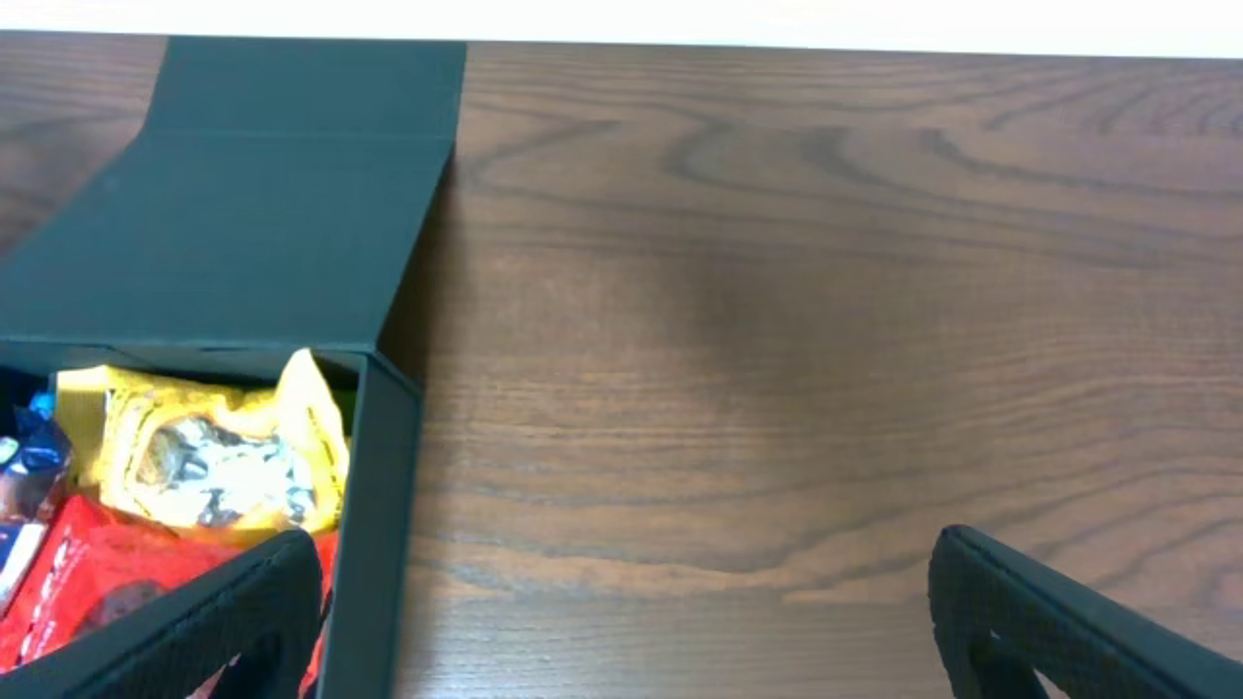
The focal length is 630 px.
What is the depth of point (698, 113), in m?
0.41
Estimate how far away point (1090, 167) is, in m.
0.40
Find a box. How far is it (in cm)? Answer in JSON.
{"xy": [218, 261], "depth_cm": 31.0}
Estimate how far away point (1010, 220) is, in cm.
39.0
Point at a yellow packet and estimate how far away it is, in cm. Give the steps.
Pixel: (218, 459)
Edge pixels: (198, 382), (211, 537)
Size in the image = √((211 − 198)² + (537 − 382)²) = 156 px
Actual size ≈ 7.1 cm
Depth = focal length × actual size / size in the image = 630 × 7.1 / 156 = 28.7 cm
